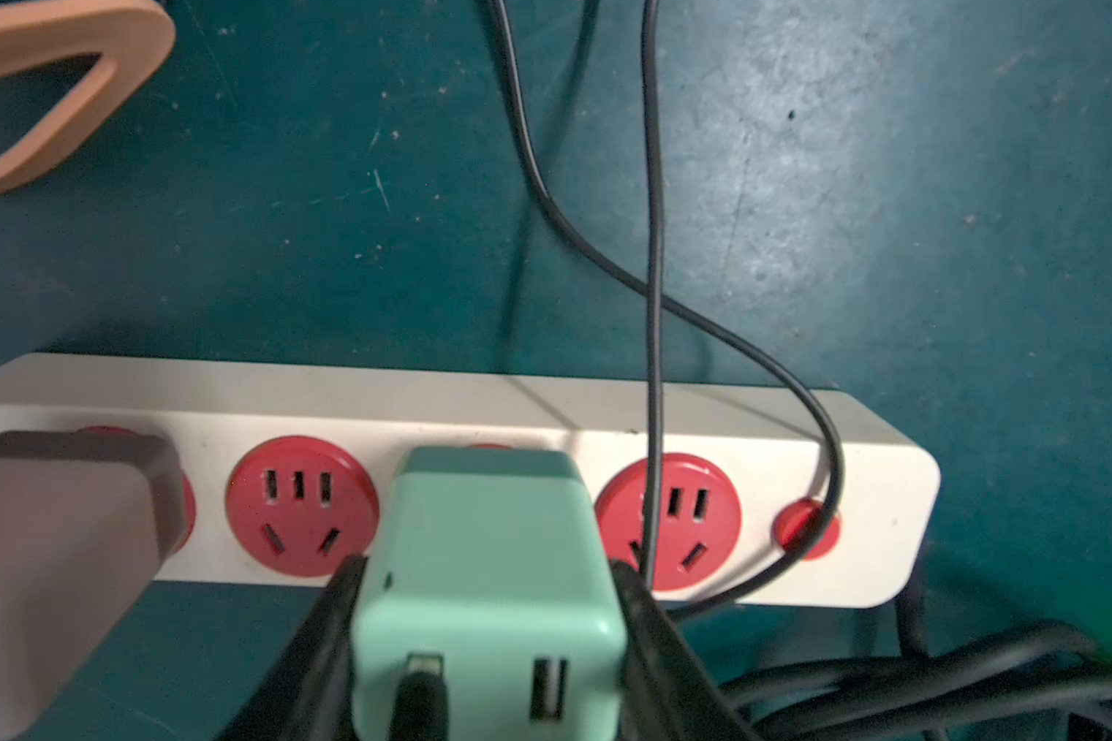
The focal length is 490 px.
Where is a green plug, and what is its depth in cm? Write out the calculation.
Pixel: (485, 552)
Endpoints: (357, 599), (621, 609)
Size in pixels = √((621 - 357)² + (609 - 599)²) = 264 px
Real size ≈ 3.8 cm
Distance = focal length × real size / size in pixels = 490 × 3.8 / 264 = 7.1 cm
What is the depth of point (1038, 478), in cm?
14.9
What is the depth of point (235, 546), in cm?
11.6
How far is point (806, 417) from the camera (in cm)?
12.1
